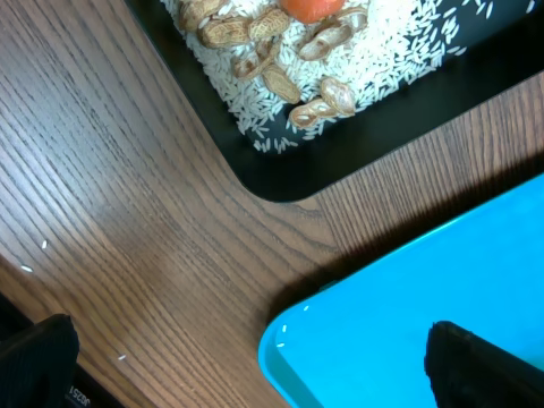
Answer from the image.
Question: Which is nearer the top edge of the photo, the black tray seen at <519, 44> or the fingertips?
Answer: The black tray seen at <519, 44>.

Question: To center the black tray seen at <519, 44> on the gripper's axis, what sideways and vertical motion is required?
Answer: Right: 0.125 m and up: 0.065 m.

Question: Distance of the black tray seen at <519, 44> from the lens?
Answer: Approx. 0.171 m.

